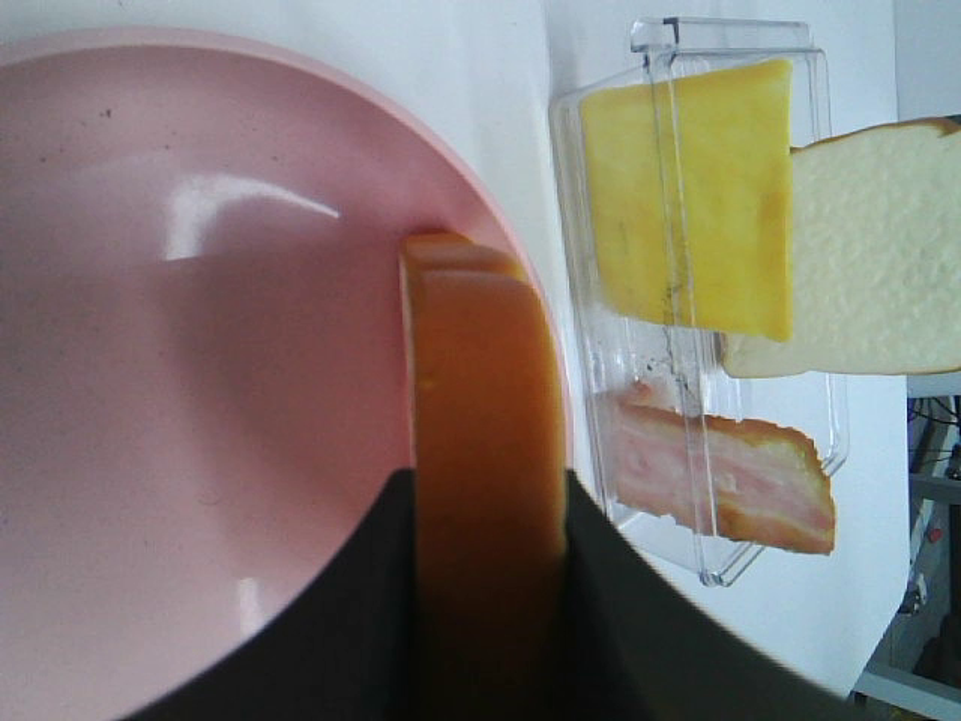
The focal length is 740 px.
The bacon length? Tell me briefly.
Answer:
I'd say 8.2 cm.
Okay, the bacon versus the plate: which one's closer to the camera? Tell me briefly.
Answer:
The nearer one is the plate.
